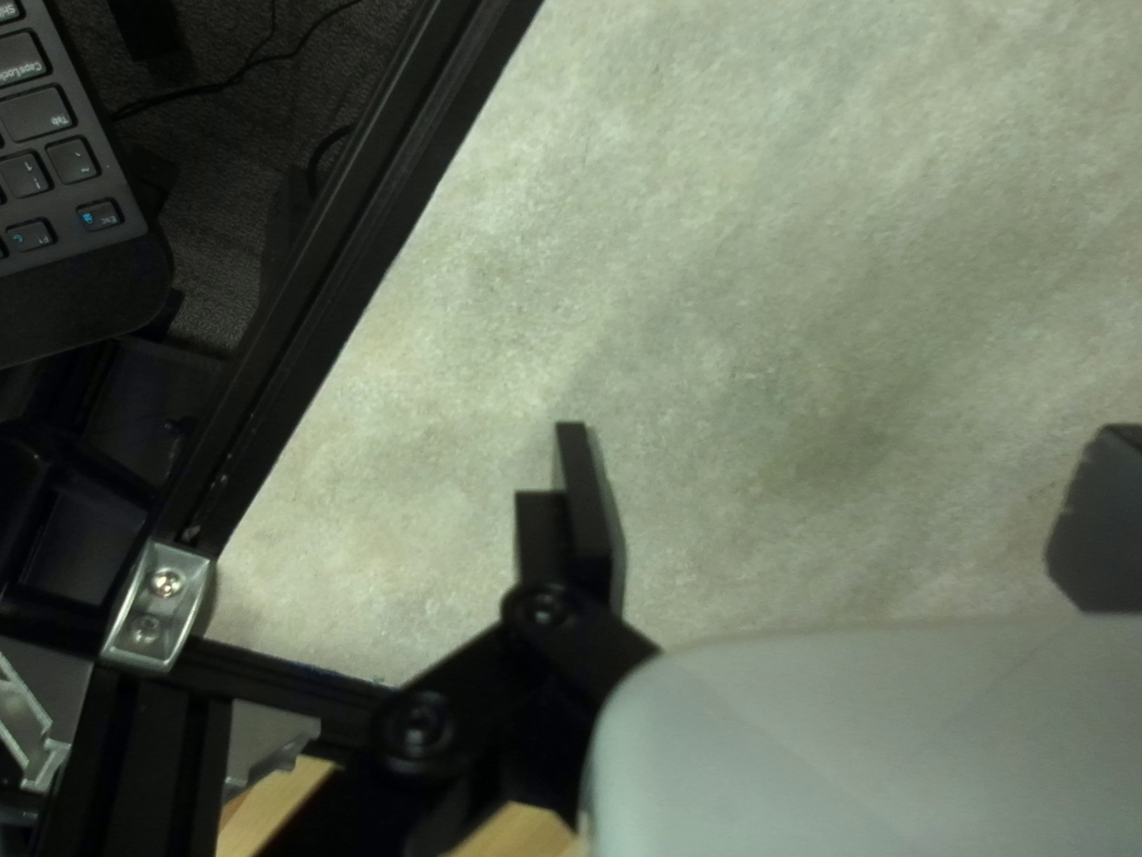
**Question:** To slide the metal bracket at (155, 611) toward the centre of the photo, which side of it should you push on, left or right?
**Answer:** Left.

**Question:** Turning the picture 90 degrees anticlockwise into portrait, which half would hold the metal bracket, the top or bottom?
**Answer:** Bottom.

